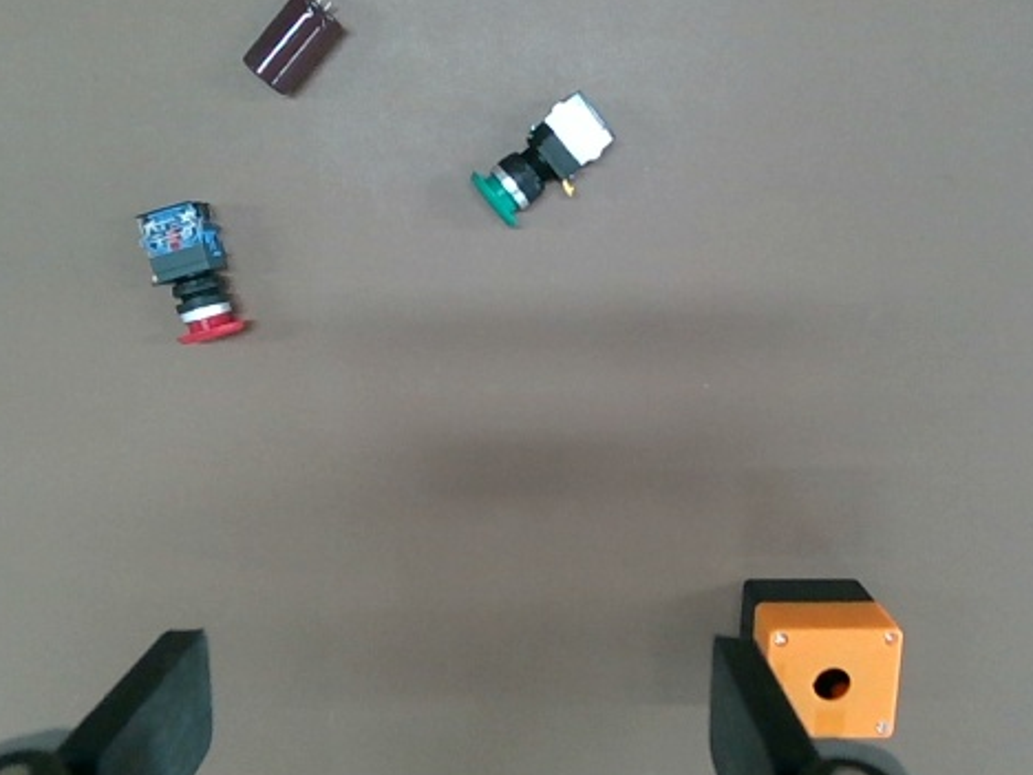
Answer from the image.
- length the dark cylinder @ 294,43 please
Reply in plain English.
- Lengthwise, the dark cylinder @ 294,43 comes in at around 2.1 inches.
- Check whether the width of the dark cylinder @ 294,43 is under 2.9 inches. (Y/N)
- Y
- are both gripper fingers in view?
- yes, both at the bottom
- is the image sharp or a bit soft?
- a bit soft
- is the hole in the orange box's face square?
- no, it's round
